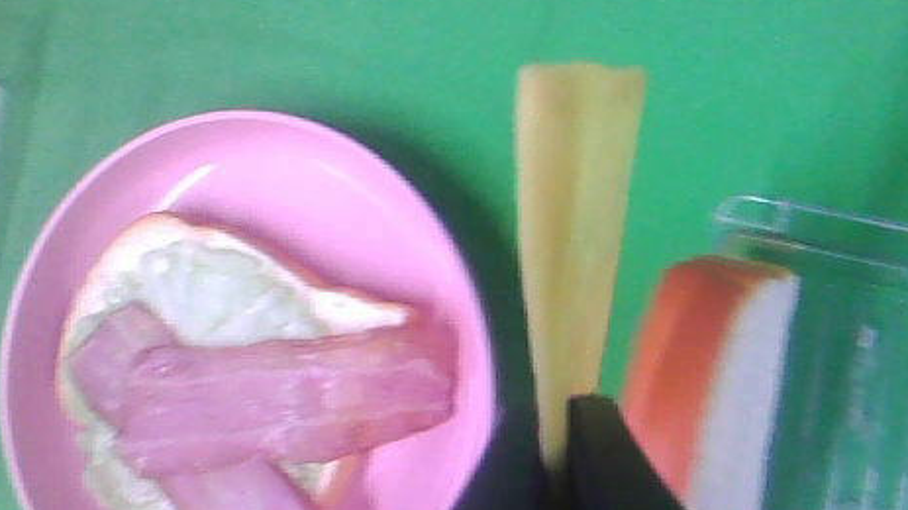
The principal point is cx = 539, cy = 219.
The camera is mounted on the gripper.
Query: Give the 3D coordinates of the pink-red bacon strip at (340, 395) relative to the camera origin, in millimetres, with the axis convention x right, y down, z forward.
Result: -72, 64, 357
